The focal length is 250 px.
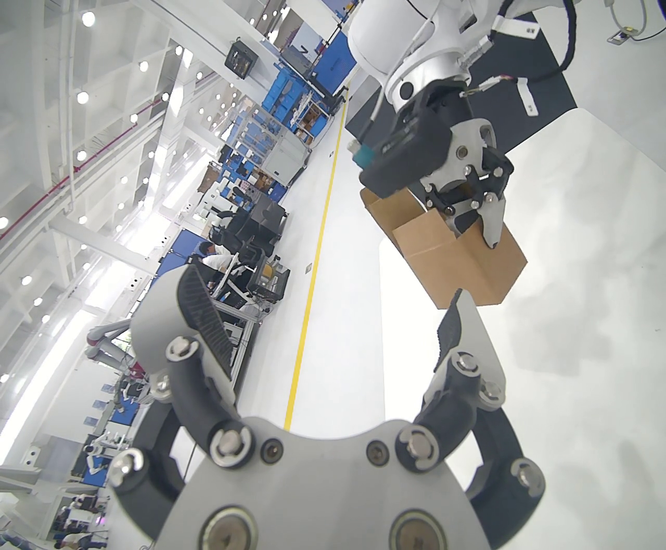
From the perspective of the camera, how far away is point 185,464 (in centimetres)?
324.9

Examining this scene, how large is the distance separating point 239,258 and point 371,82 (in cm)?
294.7

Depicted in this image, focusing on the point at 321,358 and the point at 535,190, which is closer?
the point at 535,190

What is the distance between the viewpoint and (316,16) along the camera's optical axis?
561.8cm

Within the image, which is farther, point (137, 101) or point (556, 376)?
point (137, 101)

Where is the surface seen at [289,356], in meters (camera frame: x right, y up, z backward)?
(-0.341, -0.751, -2.390)

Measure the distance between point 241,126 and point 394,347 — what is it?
6.55 meters

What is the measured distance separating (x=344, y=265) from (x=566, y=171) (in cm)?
193.4

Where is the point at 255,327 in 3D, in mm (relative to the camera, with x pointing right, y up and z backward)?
(-990, -706, -3546)

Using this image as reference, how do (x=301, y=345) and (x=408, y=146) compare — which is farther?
(x=301, y=345)

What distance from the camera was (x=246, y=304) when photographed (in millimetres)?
3505

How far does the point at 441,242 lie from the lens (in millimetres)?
259

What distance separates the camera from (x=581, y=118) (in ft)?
1.54

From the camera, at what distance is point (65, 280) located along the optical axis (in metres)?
6.04

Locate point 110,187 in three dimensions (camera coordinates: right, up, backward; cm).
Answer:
(-613.4, 259.6, -675.1)

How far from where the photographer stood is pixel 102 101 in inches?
224.10

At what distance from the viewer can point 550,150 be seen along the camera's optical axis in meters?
0.50

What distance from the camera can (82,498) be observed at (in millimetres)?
5206

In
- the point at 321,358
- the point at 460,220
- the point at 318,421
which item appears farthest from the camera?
the point at 321,358

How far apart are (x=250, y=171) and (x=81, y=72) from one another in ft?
13.74

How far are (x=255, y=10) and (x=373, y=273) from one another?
26.977ft

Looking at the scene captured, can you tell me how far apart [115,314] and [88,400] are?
2177 mm

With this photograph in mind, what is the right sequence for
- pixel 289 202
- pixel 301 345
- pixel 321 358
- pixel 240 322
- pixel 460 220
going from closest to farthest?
pixel 460 220 < pixel 321 358 < pixel 301 345 < pixel 240 322 < pixel 289 202
